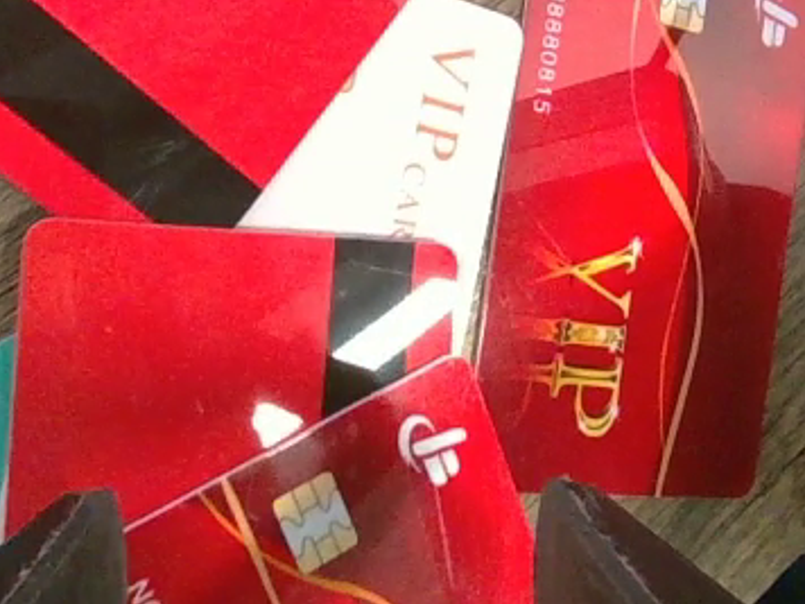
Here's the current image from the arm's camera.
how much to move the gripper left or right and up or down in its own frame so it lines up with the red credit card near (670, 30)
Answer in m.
It's 0.050 m to the right and 0.042 m up in the gripper's frame.
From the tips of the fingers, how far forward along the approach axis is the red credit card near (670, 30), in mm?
That'd be 57 mm.
